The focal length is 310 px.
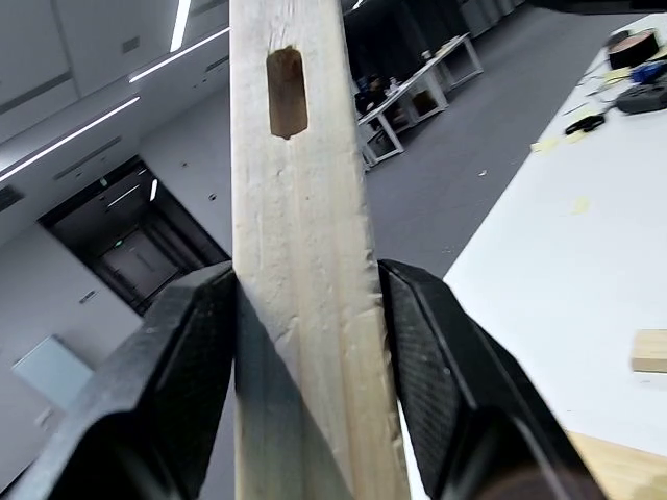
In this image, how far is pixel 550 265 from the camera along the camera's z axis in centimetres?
48.4

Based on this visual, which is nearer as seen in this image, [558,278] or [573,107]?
[558,278]

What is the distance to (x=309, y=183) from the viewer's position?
9.0cm

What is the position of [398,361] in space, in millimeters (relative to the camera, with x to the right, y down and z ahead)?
(17, 25, 77)

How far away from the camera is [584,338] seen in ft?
1.19

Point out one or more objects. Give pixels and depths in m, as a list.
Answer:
- wooden leg [298,208]: 0.088 m

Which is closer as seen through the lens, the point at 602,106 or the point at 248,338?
the point at 248,338

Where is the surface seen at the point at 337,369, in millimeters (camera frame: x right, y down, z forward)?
(2, 26, 75)

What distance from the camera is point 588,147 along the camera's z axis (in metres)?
0.67

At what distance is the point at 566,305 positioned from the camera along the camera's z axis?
0.41m

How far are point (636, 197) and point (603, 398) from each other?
348 millimetres

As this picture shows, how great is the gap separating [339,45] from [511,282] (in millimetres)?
510

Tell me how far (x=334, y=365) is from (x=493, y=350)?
3.5 centimetres

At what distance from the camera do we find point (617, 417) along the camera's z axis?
0.28 metres

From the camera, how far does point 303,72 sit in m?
0.10

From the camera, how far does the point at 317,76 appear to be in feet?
0.32

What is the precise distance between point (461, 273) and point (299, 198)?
58.7 centimetres

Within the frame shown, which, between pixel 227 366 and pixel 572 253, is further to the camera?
pixel 572 253
